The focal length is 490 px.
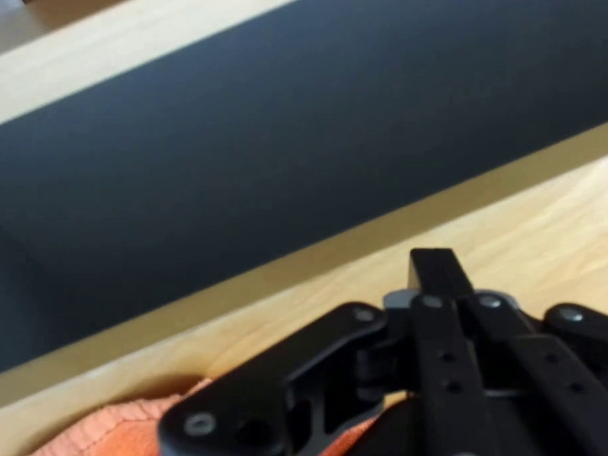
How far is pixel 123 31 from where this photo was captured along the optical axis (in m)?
0.19

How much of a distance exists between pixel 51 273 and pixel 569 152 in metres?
0.45

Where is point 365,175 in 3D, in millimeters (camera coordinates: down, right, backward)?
(-52, 60, -478)

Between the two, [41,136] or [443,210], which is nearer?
[443,210]

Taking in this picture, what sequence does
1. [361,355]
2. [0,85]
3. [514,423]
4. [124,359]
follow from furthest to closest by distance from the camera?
[124,359] > [0,85] > [361,355] > [514,423]

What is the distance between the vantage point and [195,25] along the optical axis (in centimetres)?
19.3

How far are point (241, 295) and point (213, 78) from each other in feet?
0.83

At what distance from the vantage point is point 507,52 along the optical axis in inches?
17.06

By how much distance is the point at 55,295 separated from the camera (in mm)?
468

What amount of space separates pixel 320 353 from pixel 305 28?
0.35 metres

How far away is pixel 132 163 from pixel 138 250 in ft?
0.30

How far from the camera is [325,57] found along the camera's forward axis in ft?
1.36

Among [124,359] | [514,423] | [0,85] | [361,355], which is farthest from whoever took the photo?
[124,359]

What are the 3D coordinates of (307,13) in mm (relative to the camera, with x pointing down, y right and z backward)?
(-174, 3, -396)

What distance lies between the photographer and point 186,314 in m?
0.22

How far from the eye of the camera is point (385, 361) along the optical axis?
12.3cm

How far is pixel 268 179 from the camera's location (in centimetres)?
46.7

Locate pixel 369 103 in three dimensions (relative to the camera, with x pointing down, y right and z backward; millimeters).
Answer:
(-114, 60, -442)

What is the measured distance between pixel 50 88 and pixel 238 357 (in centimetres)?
13.5

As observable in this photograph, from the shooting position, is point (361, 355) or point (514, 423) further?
point (361, 355)

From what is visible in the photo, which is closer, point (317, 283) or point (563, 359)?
point (563, 359)

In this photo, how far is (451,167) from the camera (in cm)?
48.5

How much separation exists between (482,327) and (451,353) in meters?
0.02
